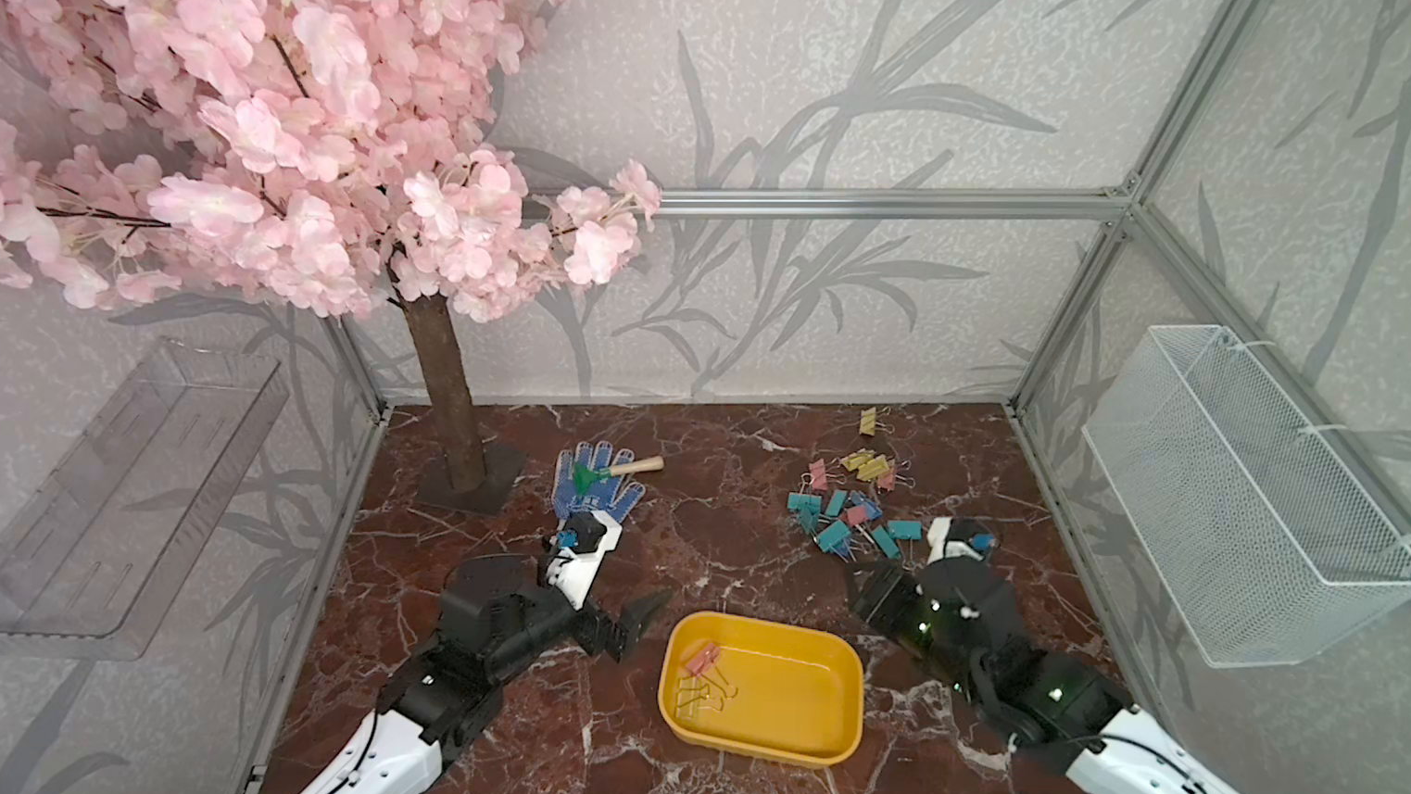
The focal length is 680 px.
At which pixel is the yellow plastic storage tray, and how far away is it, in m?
(803, 688), 0.898 m
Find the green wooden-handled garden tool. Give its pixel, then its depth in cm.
(585, 476), 111.6 cm
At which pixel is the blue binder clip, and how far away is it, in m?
(857, 499), 1.057 m
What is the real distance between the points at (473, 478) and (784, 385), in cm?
57.3
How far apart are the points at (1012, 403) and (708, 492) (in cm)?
61.7
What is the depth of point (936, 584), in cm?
57.3
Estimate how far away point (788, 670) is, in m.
0.91
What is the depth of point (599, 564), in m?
0.65
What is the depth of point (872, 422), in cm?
118.9
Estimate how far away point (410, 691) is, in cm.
56.3
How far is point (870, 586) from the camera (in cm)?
69.0
